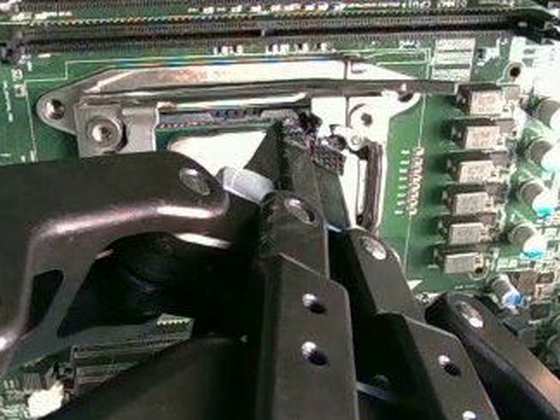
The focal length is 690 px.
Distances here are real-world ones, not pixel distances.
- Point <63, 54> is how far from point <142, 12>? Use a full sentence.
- Between point <142, 12> and point <63, 54>, the distance is 0.023 metres.
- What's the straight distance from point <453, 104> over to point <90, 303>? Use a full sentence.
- The direct distance between point <453, 104> and point <90, 303> works out to 0.126 metres.
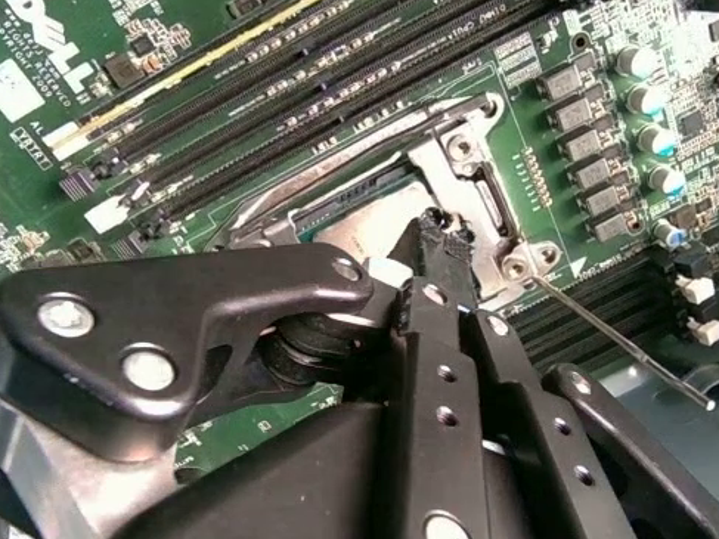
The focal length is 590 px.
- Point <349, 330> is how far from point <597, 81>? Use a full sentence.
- Between point <597, 81> and point <349, 330>, the distance is 0.119 metres.
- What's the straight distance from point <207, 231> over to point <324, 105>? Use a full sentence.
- The direct distance between point <207, 231> and point <324, 105> works out to 0.053 metres.
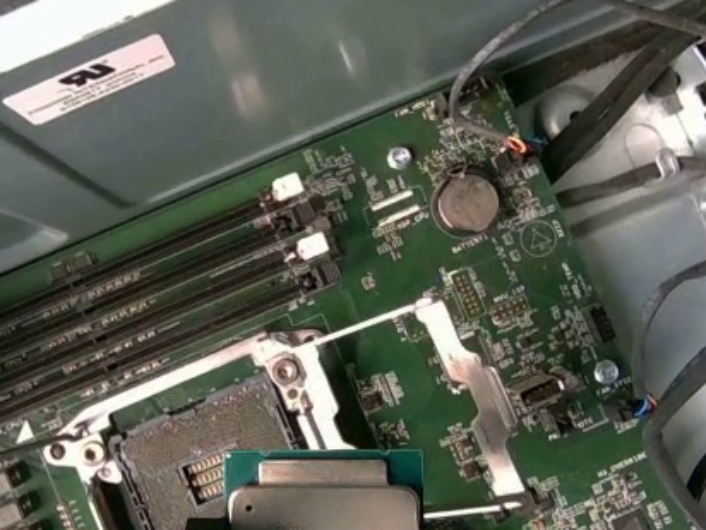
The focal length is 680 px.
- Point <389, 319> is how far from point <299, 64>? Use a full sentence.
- Between point <299, 64> and point <389, 319>, the distance is 0.100 metres.
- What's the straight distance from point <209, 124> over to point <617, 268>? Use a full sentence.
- The direct distance between point <209, 124> and point <617, 268> works out to 0.159 metres.
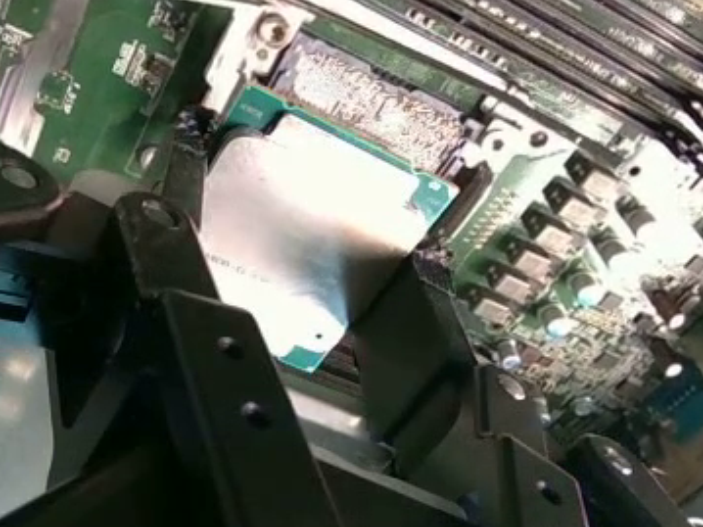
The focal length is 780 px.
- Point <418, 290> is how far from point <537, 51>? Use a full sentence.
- Between point <537, 51> and point <418, 290>, the distance is 0.097 metres.
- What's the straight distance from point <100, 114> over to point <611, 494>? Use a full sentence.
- The direct distance between point <100, 114> and point <611, 494> works out to 0.164 metres.
